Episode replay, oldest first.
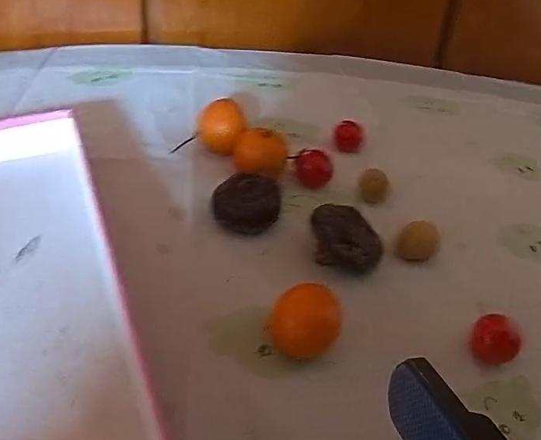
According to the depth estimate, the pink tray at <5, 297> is 221 mm from the camera.
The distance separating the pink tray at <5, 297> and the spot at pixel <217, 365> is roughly 117 mm.
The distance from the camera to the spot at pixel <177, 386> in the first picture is 207 mm.
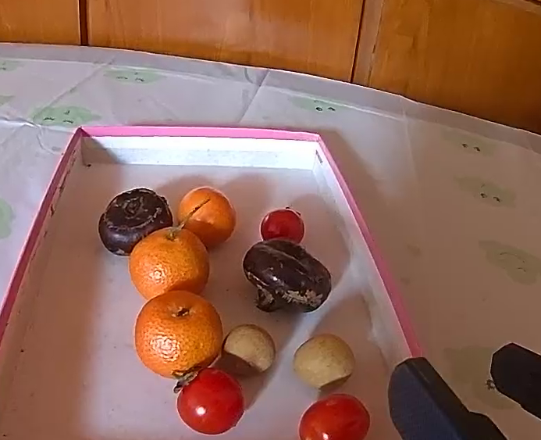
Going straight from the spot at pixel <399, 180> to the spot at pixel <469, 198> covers 67 mm.
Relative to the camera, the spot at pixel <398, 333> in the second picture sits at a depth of 224 mm.
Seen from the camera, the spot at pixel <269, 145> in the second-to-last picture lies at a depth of 328 mm.
